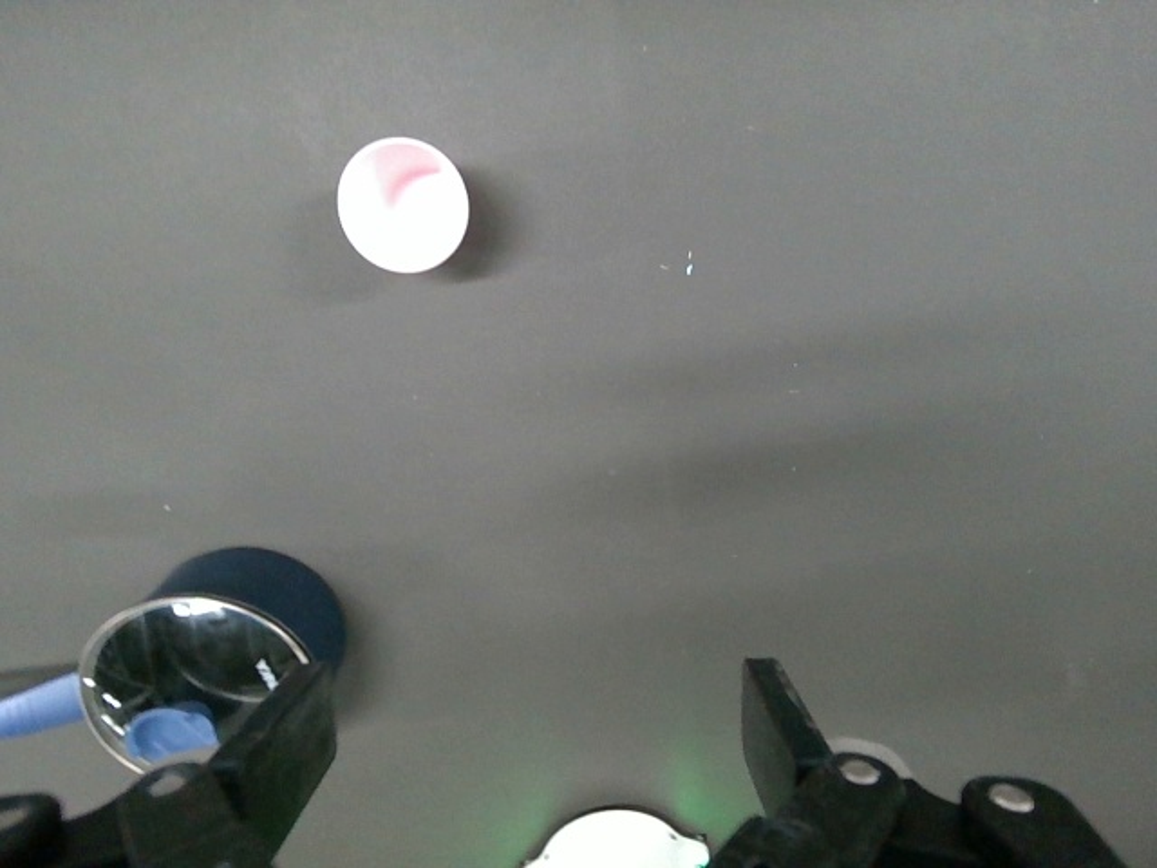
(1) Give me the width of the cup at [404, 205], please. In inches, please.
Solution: Just about 3.0 inches.
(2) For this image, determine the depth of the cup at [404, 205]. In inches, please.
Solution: Somewhere near 19.2 inches.
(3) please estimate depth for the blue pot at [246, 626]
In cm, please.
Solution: It's roughly 50.0 centimeters from the lens.
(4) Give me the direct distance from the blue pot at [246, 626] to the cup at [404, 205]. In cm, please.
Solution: Roughly 32.0 centimeters in a straight line.
